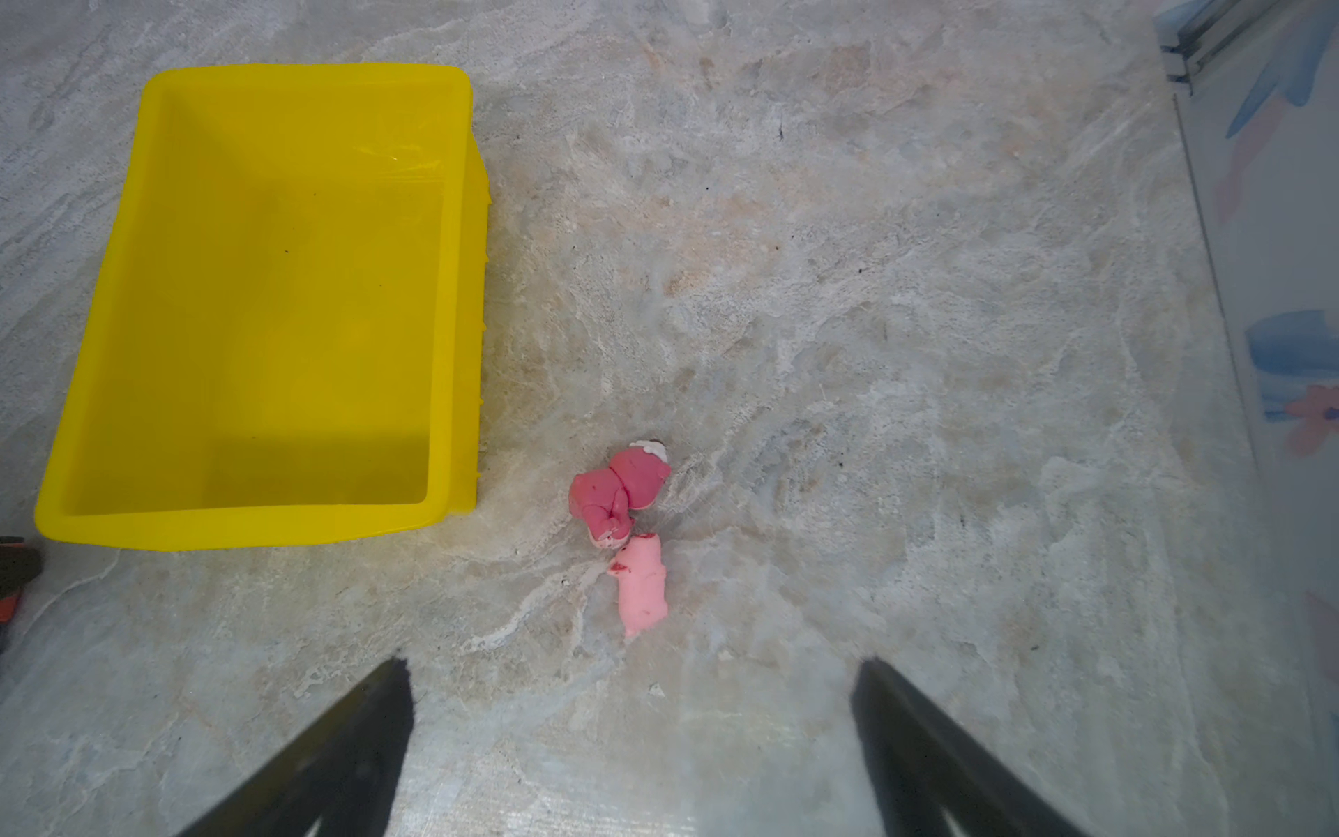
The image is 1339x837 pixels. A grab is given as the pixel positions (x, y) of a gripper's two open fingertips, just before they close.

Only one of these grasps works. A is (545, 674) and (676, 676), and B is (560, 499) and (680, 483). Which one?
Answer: B

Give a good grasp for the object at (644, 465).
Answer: [[553, 529], [679, 533]]

